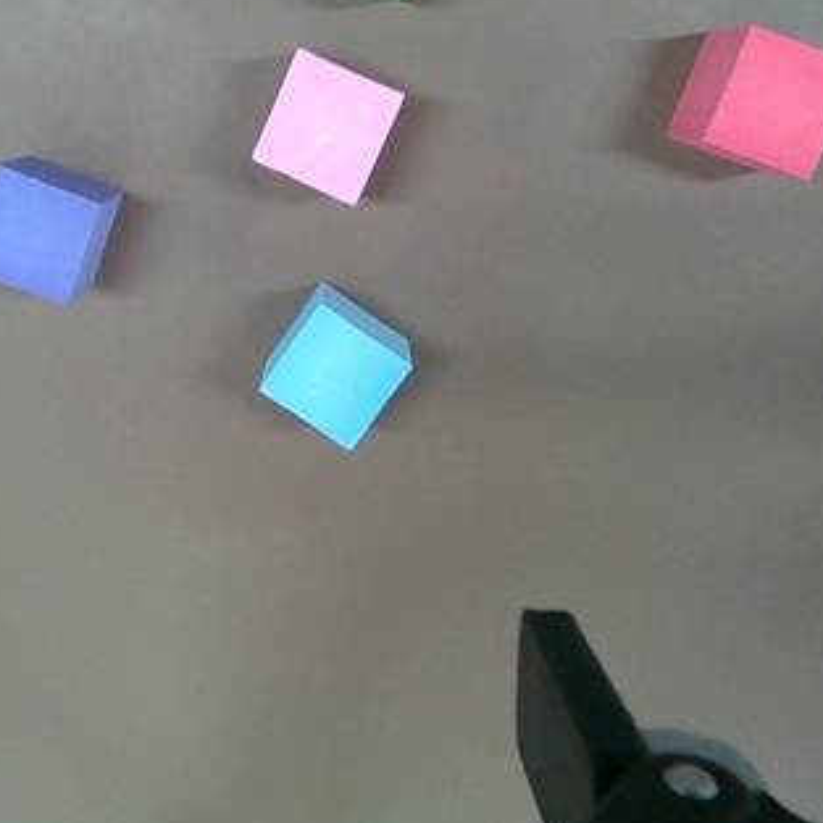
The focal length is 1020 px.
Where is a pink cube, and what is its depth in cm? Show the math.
Location: (761, 103)
Endpoints: (741, 164), (786, 37)
Span in pixels = √((786 - 741)² + (164 - 37)²) = 135 px
Physical span ≈ 6.5 cm
Distance from the camera = focal length · physical span / span in pixels = 1020 · 6.5 / 135 = 49.1 cm
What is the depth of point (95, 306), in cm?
60.7
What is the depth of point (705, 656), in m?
0.634
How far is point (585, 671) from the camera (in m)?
0.130
